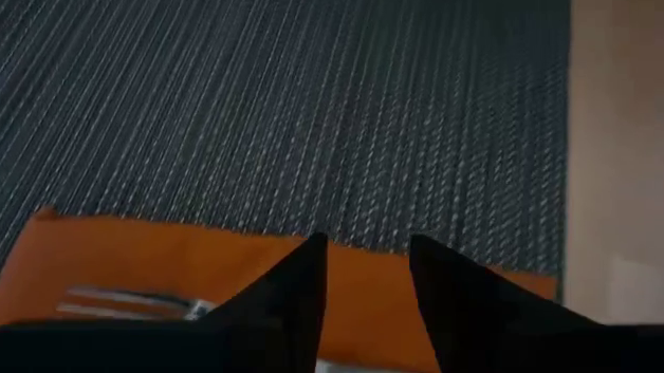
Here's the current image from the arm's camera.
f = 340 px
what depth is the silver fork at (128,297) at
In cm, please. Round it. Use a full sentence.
The silver fork at (128,297) is at a depth of 16 cm.
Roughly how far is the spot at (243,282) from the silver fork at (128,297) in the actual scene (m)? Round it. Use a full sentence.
A straight line from the spot at (243,282) to the silver fork at (128,297) would be 0.05 m long.
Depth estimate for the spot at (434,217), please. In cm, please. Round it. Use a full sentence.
The z-distance from the camera to the spot at (434,217) is 18 cm.
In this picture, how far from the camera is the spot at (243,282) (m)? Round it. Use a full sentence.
The z-distance from the camera to the spot at (243,282) is 0.16 m.
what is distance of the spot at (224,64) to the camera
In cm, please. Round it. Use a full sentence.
In camera coordinates, the spot at (224,64) has a depth of 20 cm.
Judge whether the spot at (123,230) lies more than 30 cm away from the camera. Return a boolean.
False
